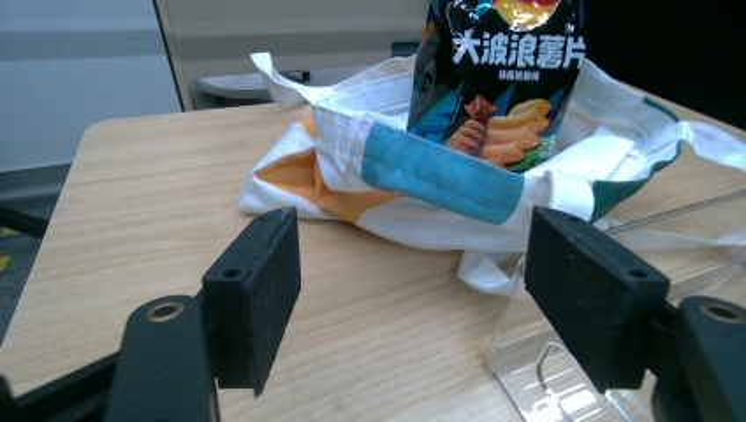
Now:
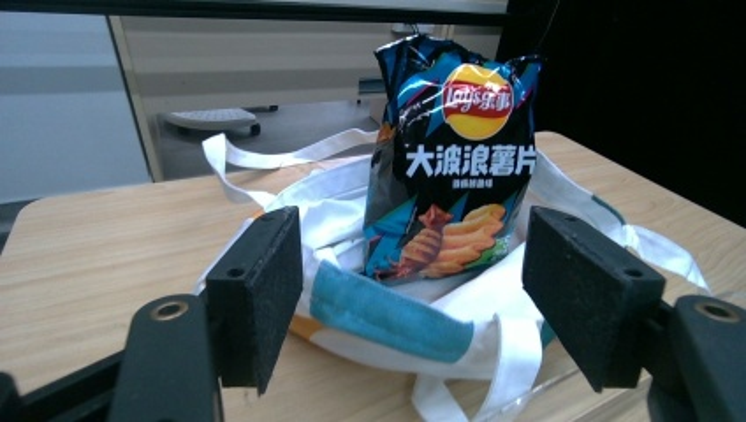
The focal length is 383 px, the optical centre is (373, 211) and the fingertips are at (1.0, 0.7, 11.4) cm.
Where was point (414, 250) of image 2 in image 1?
[458, 143]
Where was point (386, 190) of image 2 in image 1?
[430, 84]
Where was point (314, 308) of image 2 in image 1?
[365, 170]
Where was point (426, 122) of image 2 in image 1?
[473, 8]
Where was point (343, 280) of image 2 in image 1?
[395, 138]
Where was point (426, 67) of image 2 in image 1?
out of view
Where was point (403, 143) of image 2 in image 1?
[450, 29]
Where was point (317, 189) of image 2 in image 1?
[360, 100]
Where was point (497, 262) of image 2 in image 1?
[540, 164]
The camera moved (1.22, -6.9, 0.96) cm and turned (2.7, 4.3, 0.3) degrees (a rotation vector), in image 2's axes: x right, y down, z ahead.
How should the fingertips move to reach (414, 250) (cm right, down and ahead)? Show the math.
Match in image 1: (458, 143)
Lens distortion: small
Without the rotation = (458, 143) rotated by (-2.7, -4.3, -0.3) degrees = (427, 162)
Shift in y = 162 − 250 = -88 px
Pixels from centre = 162 − 211 = -49 px
Depth = (focal length × move down − pixels from centre × move ahead) ÷ shift = (383 × (-6.9) − (-49) × 0.96) ÷ (-88) = (-2642.7 − (-47.04)) ÷ (-88) = -2595.66 ÷ (-88) = 29.5 cm
Right of the camera = (x − centre x) × depth ÷ focal length = (414 − 373) × 29.5 ÷ 383 = 3.2 cm
Down from the camera = (y − centre y) × depth ÷ focal length = (250 − 211) × 29.5 ÷ 383 = 3.0 cm
Offset = (right, down, depth) − fingertips = (3.2, 3.0, 29.5) − (1.0, 0.7, 11.4) = (2.2, 2.3, 18.1) cm
Between the fingers? no
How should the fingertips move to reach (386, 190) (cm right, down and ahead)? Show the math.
Match in image 1: (430, 84)
Lens distortion: small
Without the rotation = (430, 84) rotated by (-2.7, -4.3, -0.3) degrees = (400, 104)
Shift in y = 104 − 190 = -86 px
Pixels from centre = 104 − 211 = -107 px
Depth = (focal length × move down − pixels from centre × move ahead) ÷ shift = (383 × (-6.9) − (-107) × 0.96) ÷ (-86) = (-2642.7 − (-102.72)) ÷ (-86) = -2539.98 ÷ (-86) = 29.5 cm
Right of the camera = (x − centre x) × depth ÷ focal length = (386 − 373) × 29.5 ÷ 383 = 1.0 cm
Down from the camera = (y − centre y) × depth ÷ focal length = (190 − 211) × 29.5 ÷ 383 = -1.6 cm
Offset = (right, down, depth) − fingertips = (1.0, -1.6, 29.5) − (1.0, 0.7, 11.4) = (0.0, -2.3, 18.1) cm
Between the fingers? no
